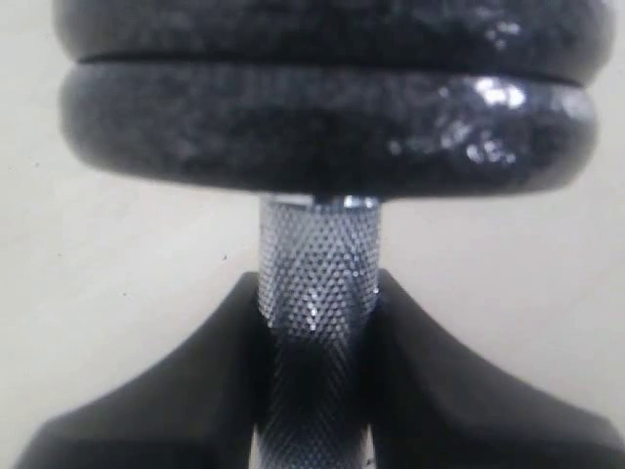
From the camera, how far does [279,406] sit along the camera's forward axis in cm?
10.1

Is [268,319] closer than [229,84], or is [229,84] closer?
[229,84]

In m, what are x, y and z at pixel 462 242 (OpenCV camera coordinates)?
(0.072, 0.014, 0.228)

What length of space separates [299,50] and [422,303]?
0.576 feet

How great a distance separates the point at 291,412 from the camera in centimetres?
10.0

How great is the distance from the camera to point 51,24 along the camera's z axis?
0.289 metres

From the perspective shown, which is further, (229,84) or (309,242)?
(309,242)

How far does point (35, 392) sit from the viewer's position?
0.211m

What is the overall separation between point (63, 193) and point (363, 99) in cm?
22.6

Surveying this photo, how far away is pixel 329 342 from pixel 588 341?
16.5cm

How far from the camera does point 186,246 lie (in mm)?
233

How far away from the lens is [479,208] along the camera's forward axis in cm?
23.4

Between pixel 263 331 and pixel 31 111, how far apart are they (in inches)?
9.16

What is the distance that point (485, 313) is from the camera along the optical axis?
216 mm

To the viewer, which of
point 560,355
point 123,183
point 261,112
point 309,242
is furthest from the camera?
point 123,183

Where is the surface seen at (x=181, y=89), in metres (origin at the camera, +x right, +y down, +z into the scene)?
(-0.018, -0.017, 0.067)

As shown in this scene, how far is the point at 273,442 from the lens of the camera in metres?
0.103

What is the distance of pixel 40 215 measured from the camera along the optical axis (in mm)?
243

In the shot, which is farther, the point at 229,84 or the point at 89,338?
the point at 89,338

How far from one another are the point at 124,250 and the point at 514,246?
186 mm

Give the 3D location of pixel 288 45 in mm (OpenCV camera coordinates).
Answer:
(-3, -22, 63)

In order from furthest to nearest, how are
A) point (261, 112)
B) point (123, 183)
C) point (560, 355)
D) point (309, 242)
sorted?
point (123, 183) → point (560, 355) → point (309, 242) → point (261, 112)

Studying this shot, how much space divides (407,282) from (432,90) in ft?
0.549
